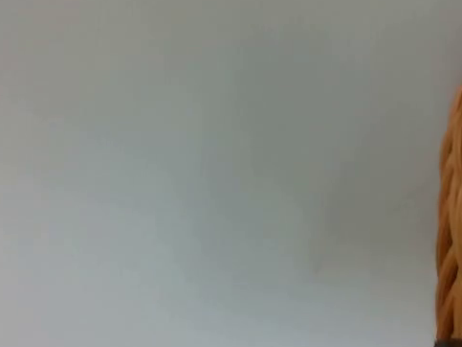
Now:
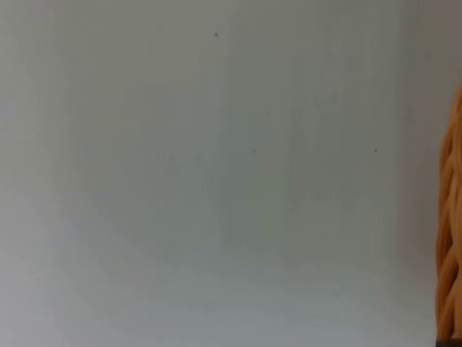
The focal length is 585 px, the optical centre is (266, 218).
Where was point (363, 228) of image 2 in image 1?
out of view
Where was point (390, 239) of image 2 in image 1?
out of view
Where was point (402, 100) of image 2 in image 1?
out of view
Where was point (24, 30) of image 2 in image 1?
out of view
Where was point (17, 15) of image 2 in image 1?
out of view
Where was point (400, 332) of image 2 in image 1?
out of view
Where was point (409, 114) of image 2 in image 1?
out of view
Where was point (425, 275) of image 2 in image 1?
out of view
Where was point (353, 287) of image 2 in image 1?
out of view
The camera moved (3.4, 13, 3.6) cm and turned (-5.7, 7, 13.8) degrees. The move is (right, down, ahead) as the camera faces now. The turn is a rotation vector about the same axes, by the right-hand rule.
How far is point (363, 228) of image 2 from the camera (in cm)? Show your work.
Same point in image 1: out of view, so can't triangulate
Depth: about 28.3 cm
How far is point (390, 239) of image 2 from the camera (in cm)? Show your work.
Same point in image 1: out of view, so can't triangulate
Depth: about 28.8 cm
